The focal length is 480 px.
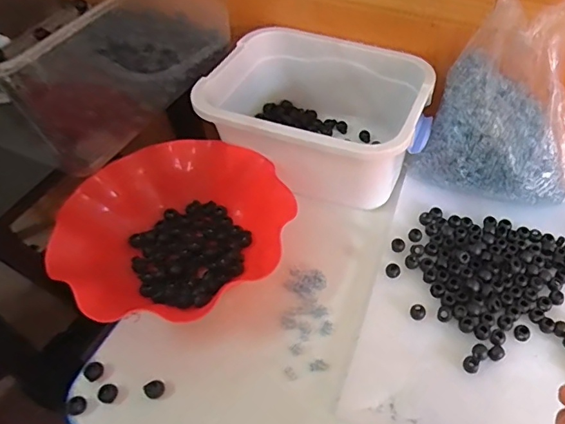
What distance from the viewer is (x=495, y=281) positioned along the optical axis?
1.546 feet

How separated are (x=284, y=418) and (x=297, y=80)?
43.8 cm

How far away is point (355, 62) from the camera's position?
2.069 ft

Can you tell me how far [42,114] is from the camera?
56.2 centimetres

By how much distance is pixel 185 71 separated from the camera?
23.18 inches

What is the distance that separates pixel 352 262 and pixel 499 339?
17.9 cm

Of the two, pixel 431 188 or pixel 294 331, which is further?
pixel 431 188

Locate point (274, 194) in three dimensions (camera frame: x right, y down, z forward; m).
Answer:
(-0.005, -0.019, 0.537)

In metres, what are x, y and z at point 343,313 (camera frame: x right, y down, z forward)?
(0.065, 0.105, 0.494)

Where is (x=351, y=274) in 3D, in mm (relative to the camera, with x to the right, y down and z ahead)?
(78, 70, 527)

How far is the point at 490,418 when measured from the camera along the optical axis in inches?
15.92

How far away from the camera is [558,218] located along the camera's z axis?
0.52 meters

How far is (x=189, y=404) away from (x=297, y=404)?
3.94 inches

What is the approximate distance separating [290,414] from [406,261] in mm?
191

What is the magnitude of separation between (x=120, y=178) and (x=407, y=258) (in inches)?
13.76

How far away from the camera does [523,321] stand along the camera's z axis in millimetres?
444

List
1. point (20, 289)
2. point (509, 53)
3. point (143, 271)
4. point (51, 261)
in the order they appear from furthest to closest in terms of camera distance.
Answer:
1. point (20, 289)
2. point (143, 271)
3. point (51, 261)
4. point (509, 53)

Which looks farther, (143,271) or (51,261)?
(143,271)

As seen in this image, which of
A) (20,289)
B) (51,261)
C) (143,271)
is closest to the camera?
(51,261)

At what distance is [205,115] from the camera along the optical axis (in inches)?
21.98

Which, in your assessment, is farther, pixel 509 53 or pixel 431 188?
pixel 431 188

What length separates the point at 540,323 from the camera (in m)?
0.44

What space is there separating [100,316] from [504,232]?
16.28 inches
